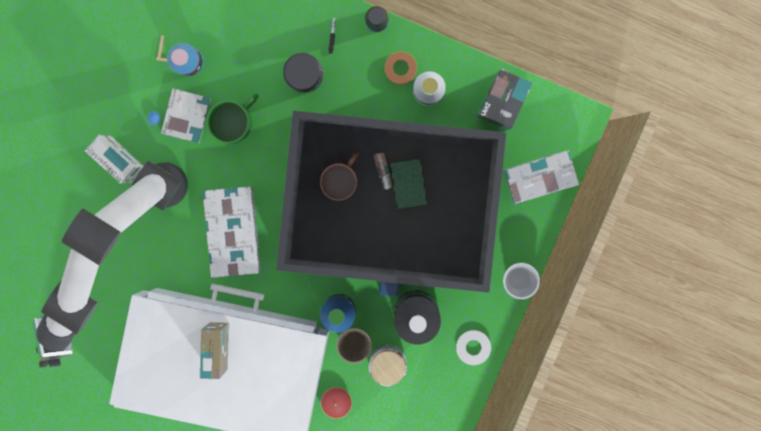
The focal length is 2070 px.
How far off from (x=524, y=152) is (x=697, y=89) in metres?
0.884

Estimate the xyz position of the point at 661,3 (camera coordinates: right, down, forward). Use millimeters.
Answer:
(653, -493, 4802)

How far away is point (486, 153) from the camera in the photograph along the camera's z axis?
4064 mm

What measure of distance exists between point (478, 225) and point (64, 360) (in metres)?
0.860

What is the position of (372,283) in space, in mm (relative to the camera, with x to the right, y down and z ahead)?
(-15, 133, 4075)

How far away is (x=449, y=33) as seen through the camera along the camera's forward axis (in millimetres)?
4808

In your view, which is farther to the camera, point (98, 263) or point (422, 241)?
point (422, 241)

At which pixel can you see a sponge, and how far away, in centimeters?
(408,183), 403.4 centimeters

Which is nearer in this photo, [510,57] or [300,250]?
[300,250]

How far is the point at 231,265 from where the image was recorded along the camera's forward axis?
4.011 m

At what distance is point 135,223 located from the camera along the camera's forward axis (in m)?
4.076

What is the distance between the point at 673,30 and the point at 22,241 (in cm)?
163.6

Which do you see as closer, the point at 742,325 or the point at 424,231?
the point at 424,231

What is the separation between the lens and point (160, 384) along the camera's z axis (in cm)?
391.4

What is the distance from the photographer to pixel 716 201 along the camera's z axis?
189.43 inches

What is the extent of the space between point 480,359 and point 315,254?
0.384 m

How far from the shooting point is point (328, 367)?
13.385 feet

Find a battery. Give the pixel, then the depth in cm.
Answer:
[382,171], 404.6 cm

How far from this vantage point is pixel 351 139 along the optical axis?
4066mm
